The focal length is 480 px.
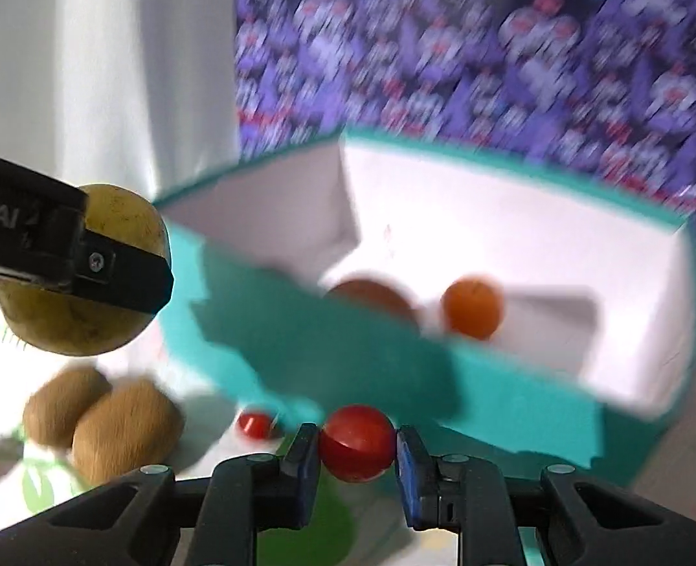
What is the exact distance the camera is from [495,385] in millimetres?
155

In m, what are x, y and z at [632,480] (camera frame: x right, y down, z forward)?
(0.099, 0.066, 0.136)

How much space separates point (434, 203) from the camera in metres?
0.378

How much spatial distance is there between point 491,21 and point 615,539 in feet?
1.289

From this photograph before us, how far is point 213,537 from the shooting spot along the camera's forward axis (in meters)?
0.063

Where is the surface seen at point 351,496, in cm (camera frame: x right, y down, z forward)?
(0.1, 10.9, 23.2)

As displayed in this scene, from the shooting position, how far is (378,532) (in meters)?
0.213

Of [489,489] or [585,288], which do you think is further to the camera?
[585,288]

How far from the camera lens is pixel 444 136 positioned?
1.404 feet

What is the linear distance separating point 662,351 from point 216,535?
0.265 meters

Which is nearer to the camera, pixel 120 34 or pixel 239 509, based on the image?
pixel 239 509

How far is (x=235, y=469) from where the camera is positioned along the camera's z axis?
86 mm

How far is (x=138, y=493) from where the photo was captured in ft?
0.245

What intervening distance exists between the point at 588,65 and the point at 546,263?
0.170m

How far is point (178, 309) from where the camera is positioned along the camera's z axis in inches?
10.88

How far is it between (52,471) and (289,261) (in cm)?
24.6

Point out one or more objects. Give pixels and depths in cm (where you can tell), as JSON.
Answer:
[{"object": "small glossy cherry tomato", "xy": [357, 443], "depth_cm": 11.5}, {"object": "little orange citrus", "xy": [472, 307], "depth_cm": 31.3}, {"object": "brownish fruit", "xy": [375, 300]}]

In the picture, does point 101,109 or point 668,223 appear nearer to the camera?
point 668,223
